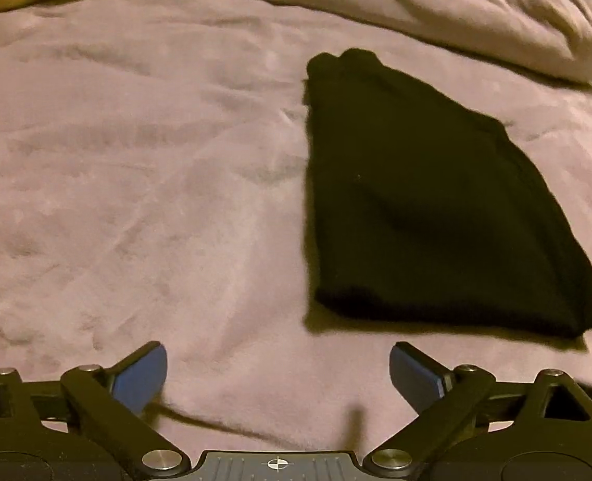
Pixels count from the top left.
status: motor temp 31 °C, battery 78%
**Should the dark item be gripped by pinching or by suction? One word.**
Pinching

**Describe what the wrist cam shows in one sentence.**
A piece of folded black fabric lies on a soft, pinkish bedspread or blanket, with the open gripper jaws at the bottom edge.

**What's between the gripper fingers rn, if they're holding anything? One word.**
Nothing

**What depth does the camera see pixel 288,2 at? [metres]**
0.510

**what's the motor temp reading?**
The motor temp is 31 °C.

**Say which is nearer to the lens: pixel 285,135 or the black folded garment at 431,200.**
black folded garment at 431,200

